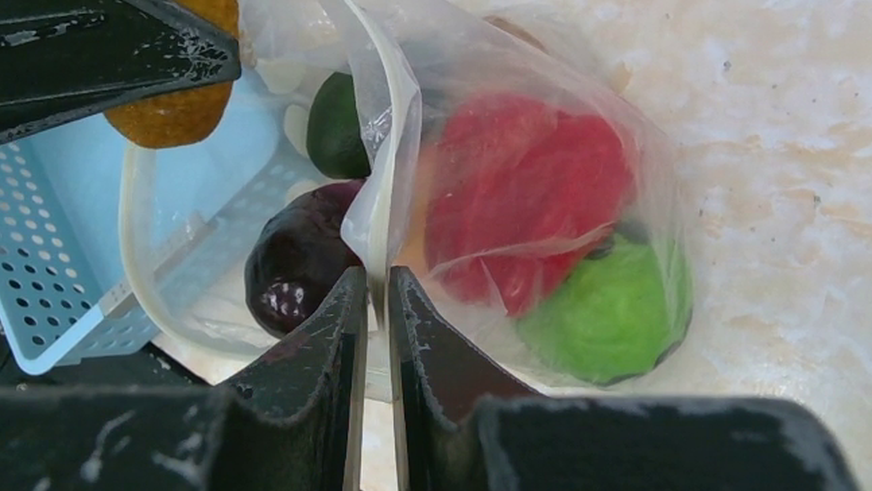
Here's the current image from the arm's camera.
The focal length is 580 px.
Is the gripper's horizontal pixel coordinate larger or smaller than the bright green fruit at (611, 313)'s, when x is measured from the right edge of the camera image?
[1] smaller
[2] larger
[2] larger

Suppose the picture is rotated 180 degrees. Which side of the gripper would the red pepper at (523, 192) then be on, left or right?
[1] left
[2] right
[1] left

